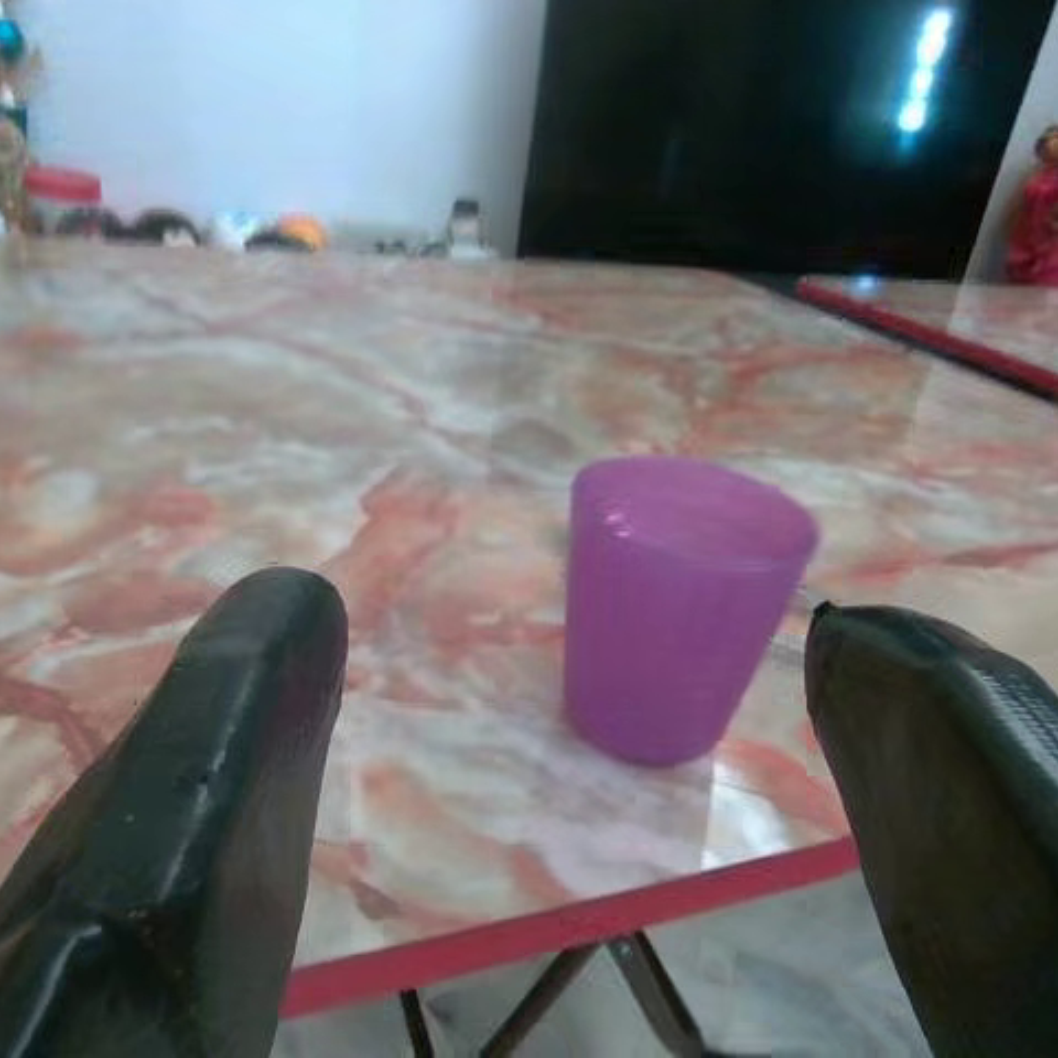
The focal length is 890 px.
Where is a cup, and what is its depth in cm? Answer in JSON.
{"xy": [688, 552], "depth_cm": 23.9}
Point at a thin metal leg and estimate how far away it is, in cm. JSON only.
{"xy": [565, 968], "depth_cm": 69.4}
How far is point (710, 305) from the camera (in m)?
0.960
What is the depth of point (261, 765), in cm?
6.7
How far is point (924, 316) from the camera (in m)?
1.054
